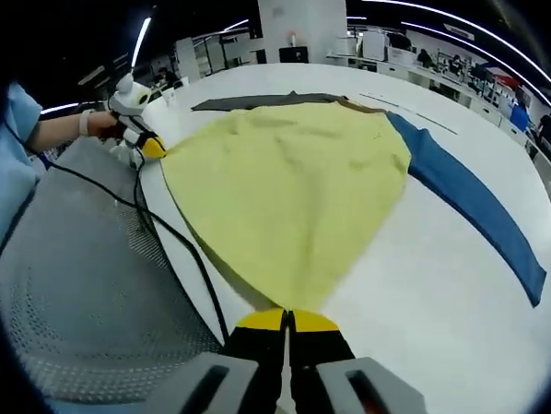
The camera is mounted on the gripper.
**Question:** Of pixel (207,161) and pixel (335,238), which lies nearer to the camera?
**Answer:** pixel (335,238)

**Question:** From where the camera stands, is pixel (229,372) or pixel (169,105) closer?
**Answer:** pixel (229,372)

**Question:** In this image, is pixel (179,339) over 0.3 meters away from the camera? (yes/no)
**Answer:** No.

